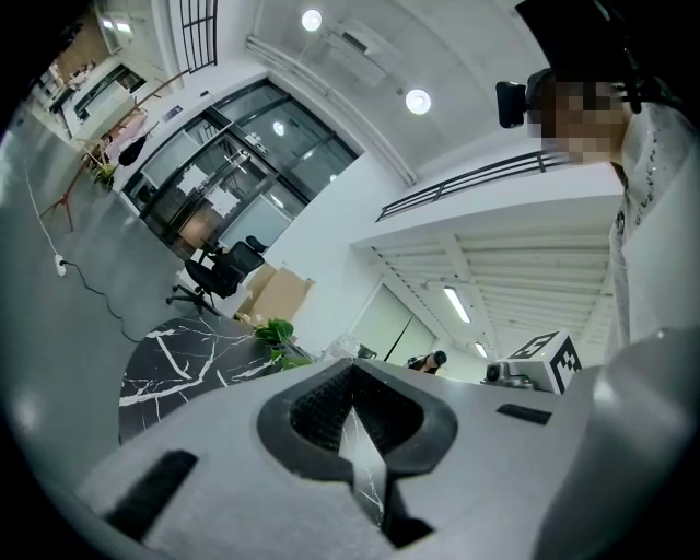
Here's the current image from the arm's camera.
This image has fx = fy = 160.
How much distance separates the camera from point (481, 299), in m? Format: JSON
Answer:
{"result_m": 2.553}
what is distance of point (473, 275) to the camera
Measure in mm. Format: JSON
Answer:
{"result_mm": 2315}
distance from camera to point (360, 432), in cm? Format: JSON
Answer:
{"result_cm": 33.6}
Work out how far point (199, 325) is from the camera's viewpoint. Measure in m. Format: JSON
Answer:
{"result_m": 0.322}
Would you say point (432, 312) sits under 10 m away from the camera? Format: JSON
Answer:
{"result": true}
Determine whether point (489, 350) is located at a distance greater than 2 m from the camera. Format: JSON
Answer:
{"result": true}
